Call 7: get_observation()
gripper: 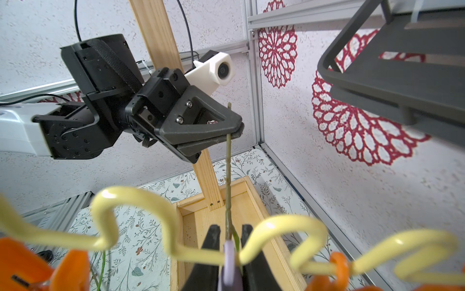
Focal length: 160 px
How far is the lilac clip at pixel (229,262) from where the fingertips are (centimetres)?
2.9 cm
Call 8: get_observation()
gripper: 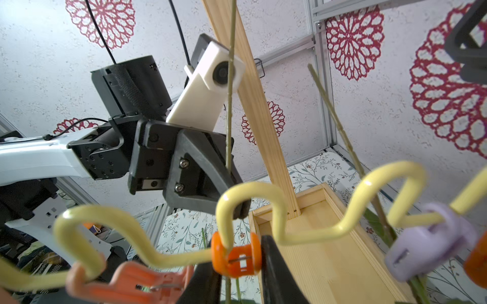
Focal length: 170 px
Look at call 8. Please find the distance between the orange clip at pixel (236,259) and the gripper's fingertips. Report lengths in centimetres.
2.2 cm
